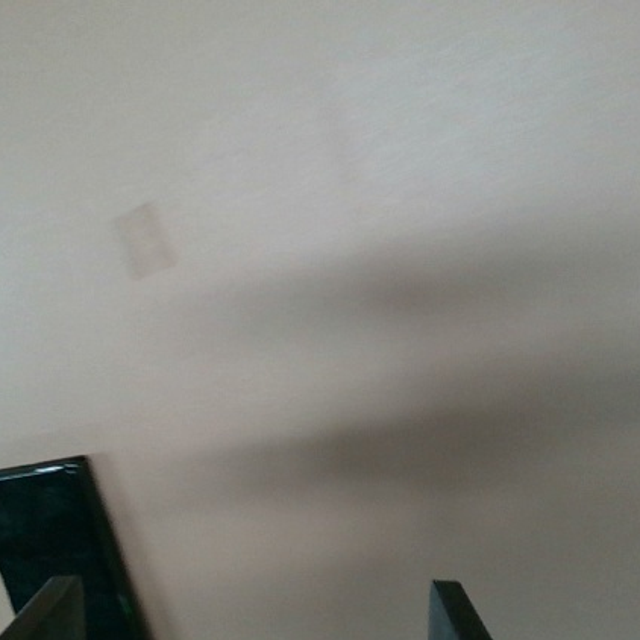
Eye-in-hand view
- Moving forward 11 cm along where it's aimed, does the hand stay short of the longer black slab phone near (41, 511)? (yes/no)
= Yes.
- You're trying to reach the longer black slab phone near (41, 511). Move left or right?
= left
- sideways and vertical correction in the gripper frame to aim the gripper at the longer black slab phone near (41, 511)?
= Left: 12.2 cm; down: 2.4 cm.
